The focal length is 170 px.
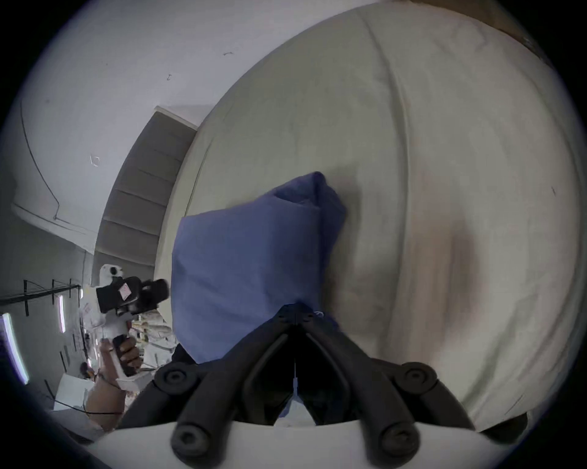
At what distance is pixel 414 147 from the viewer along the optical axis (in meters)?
0.098

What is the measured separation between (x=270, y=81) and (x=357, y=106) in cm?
33.3

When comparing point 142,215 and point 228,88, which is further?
point 228,88

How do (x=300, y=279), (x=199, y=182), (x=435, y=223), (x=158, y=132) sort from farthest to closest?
(x=158, y=132)
(x=199, y=182)
(x=300, y=279)
(x=435, y=223)

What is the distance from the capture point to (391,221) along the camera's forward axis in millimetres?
101

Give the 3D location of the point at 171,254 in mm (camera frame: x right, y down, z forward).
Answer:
(-379, 62, 452)

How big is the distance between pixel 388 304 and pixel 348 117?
169 millimetres

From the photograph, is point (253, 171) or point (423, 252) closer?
point (423, 252)

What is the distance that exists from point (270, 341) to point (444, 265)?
101mm

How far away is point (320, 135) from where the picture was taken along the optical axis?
0.161 meters

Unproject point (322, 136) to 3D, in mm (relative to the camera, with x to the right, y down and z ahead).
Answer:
(30, -102, 159)

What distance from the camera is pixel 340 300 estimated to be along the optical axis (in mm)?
111

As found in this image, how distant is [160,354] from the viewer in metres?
1.634

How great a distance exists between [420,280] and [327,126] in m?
0.165

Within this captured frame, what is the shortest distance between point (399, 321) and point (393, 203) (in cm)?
7.5

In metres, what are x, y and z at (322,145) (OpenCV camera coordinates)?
(0.028, -0.088, 0.155)

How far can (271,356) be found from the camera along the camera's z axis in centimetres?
6.0

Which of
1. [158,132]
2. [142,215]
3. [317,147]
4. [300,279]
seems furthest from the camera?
[158,132]

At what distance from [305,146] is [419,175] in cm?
12.0

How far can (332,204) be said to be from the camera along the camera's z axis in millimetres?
125

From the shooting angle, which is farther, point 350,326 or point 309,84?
point 309,84

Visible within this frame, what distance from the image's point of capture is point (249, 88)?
41.9 cm

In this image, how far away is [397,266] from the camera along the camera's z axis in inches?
3.63
